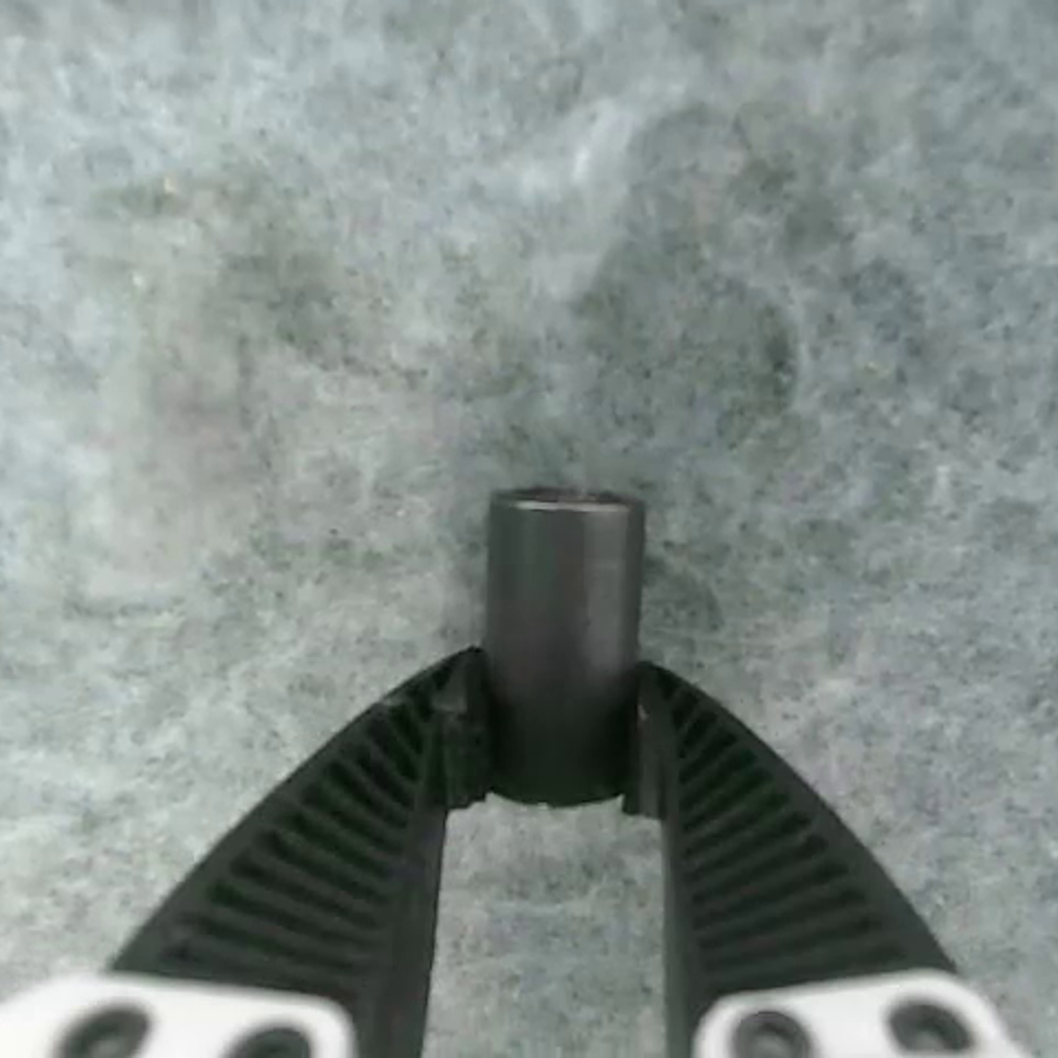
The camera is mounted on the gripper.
Please work out how wide the sleeve is. Round it.
Answer:
Around 2cm
